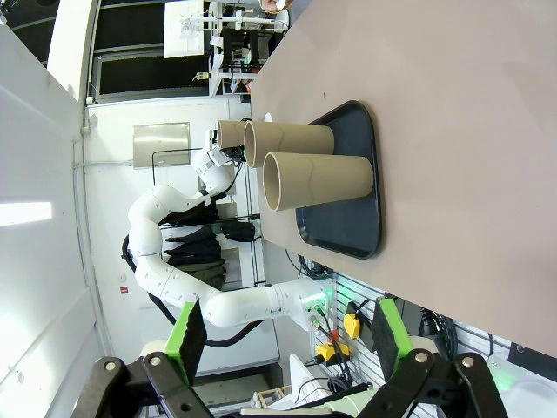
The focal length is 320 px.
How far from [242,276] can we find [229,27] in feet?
10.418

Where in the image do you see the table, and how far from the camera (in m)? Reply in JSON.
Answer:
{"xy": [452, 131], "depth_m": 0.316}

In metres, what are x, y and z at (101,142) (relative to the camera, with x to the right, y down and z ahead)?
(-2.342, -0.989, 3.621)

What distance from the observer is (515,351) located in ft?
1.150

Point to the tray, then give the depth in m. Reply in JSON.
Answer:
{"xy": [348, 230], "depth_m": 0.572}

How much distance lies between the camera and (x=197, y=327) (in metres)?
0.125

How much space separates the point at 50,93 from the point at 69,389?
297.1 cm

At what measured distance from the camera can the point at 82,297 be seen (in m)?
3.067

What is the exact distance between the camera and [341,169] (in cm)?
45.9

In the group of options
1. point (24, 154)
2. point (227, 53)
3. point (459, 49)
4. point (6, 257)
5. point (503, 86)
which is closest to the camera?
point (503, 86)

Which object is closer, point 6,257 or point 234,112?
point 6,257

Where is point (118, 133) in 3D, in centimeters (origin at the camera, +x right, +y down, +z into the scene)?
(-211.7, -110.5, 369.4)

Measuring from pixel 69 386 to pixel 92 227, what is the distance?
2.070 meters

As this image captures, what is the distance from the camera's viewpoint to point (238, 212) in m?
4.278

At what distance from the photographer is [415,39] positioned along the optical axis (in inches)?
13.38

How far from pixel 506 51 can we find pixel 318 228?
531 millimetres

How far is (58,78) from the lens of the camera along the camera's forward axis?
3.013m

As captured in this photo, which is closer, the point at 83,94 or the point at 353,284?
the point at 353,284

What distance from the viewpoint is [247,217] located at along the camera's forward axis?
4290 millimetres
